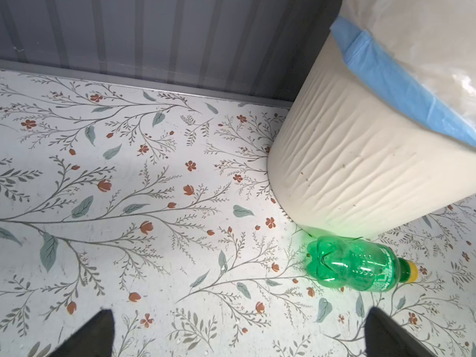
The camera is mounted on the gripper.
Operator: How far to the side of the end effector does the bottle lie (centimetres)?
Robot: It comes to 14.9 cm to the right.
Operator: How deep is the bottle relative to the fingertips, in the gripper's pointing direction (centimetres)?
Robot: The bottle: 17.3 cm.
